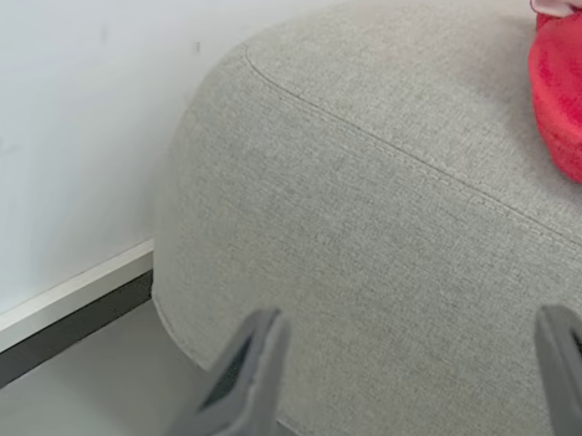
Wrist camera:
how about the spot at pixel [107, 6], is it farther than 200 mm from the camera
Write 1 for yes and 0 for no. 1
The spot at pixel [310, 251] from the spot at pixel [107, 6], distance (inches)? Roughly 10.0 in.
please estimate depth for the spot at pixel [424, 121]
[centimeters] The camera is 34.1 cm from the spot at pixel [424, 121].
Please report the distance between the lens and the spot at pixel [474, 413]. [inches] About 12.5 in from the camera.
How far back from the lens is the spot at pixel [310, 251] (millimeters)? Close to 359 mm.
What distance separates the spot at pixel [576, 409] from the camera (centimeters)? Looks like 7.8 cm.
